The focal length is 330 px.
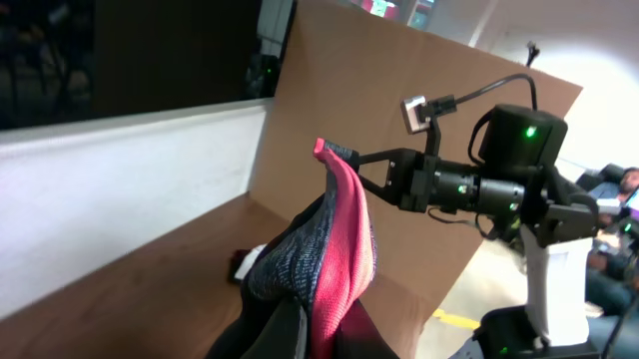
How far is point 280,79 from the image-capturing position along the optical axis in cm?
110.8

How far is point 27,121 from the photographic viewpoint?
0.590m

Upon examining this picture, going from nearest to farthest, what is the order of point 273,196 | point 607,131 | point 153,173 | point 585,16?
point 153,173 → point 273,196 → point 585,16 → point 607,131

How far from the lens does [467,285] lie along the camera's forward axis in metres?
2.700

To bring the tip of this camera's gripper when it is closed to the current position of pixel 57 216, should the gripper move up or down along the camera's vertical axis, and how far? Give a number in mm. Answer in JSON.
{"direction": "down", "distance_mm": 40}

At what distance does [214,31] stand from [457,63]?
69.9 centimetres

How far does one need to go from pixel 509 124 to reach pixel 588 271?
6.326 feet

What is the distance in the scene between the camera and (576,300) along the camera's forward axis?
1.357 ft

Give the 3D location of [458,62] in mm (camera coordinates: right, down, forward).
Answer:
(366, -317, 864)

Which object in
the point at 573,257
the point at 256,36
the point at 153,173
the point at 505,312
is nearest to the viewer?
the point at 573,257

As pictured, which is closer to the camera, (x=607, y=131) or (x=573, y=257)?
(x=573, y=257)

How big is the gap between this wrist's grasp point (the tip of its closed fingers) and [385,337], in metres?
0.948

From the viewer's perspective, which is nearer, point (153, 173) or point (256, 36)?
point (153, 173)

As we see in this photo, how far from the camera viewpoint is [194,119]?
884 mm

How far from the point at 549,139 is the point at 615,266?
189.8 centimetres

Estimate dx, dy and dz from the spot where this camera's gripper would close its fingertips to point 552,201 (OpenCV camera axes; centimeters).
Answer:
(25.1, -1.0, 25.4)

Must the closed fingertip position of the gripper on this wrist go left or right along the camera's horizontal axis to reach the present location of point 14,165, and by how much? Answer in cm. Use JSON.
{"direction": "left", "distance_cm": 52.1}

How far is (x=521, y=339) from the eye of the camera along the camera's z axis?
46.5 centimetres

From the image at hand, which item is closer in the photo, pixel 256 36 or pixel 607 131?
pixel 256 36

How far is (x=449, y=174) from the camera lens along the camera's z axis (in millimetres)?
366

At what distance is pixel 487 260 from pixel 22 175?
3473mm

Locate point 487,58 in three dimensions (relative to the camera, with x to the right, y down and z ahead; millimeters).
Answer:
(429, -317, 834)

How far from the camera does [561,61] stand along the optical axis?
3.111 m

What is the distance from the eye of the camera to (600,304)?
1.637m

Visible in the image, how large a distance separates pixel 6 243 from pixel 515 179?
82.9 centimetres

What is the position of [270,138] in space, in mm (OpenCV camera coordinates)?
(-191, -155, 1194)

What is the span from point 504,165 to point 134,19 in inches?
32.21
